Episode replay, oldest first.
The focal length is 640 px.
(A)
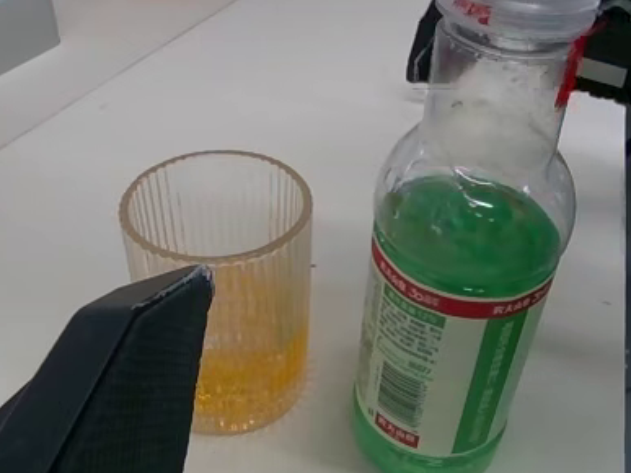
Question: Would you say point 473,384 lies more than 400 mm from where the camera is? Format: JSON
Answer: {"answer": false}

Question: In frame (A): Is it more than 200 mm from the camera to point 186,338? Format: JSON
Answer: {"answer": false}

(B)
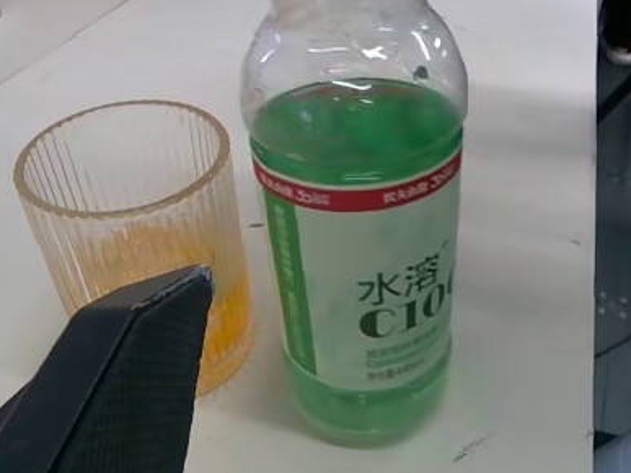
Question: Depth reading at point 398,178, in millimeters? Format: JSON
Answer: {"answer_mm": 170}

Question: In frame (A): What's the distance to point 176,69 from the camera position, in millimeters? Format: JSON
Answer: {"answer_mm": 528}

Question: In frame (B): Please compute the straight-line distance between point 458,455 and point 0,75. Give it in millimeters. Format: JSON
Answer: {"answer_mm": 403}

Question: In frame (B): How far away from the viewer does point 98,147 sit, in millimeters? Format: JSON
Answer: {"answer_mm": 235}

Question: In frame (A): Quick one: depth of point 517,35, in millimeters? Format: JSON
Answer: {"answer_mm": 150}

